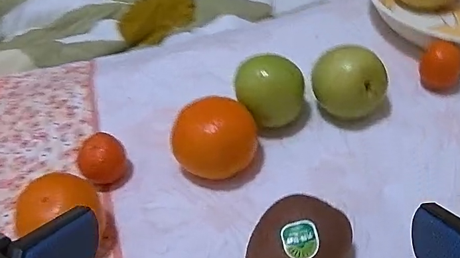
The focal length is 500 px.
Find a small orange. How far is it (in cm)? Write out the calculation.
Location: (213, 133)
Edges: (170, 138), (257, 138)
Size in the image = 257 - 170 = 87 px
Real size: about 5.6 cm
Depth = focal length * real size / size in the image = 500 * 5.6 / 87 = 32.2 cm
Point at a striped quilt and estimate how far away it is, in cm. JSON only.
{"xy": [80, 20], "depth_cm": 86.4}
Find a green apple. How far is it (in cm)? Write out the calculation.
Location: (268, 82)
Edges: (269, 54), (269, 127)
Size in the image = 127 - 54 = 73 px
Real size: about 5.2 cm
Depth = focal length * real size / size in the image = 500 * 5.2 / 73 = 35.6 cm
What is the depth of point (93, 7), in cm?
88.7
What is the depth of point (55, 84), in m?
0.44
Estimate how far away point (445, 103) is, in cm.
36.5
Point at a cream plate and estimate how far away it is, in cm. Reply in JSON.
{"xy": [419, 28], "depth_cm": 38.5}
